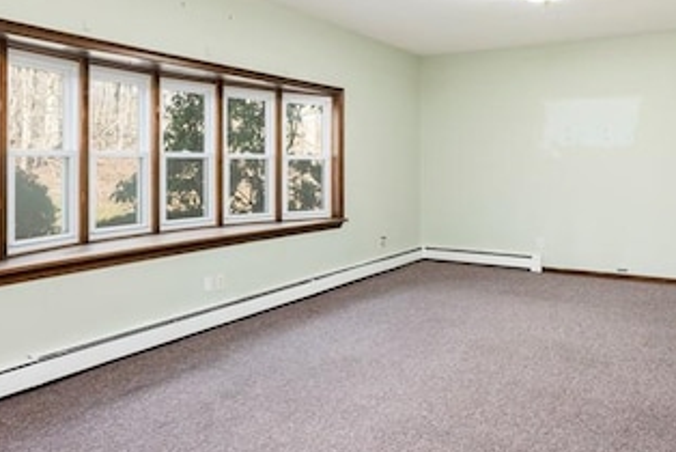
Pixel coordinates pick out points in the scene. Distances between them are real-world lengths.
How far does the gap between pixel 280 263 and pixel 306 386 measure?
5.89 feet

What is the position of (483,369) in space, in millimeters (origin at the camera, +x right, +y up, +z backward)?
(890, -839, -3230)

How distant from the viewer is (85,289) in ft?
11.4

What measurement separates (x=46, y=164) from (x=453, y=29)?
12.0 ft

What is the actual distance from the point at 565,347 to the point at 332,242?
2.47 m

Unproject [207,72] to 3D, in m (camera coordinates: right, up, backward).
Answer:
(-0.95, 1.18, -4.11)

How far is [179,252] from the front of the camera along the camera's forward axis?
395 cm

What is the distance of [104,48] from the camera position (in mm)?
3415

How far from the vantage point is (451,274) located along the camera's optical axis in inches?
233

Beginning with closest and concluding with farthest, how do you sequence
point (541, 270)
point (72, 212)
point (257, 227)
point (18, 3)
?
point (18, 3)
point (72, 212)
point (257, 227)
point (541, 270)

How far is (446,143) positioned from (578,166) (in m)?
1.60

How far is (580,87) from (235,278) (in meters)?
4.06

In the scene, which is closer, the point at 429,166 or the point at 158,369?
the point at 158,369

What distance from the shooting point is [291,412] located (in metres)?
2.80

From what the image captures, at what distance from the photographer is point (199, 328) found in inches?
161

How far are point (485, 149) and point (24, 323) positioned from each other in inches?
187

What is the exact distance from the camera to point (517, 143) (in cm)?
595

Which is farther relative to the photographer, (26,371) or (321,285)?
(321,285)

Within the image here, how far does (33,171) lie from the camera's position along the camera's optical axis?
3.62 metres

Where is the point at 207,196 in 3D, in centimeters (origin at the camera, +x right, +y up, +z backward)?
(-102, 27, -459)

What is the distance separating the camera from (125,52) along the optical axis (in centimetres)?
352

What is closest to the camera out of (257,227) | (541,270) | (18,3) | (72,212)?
(18,3)
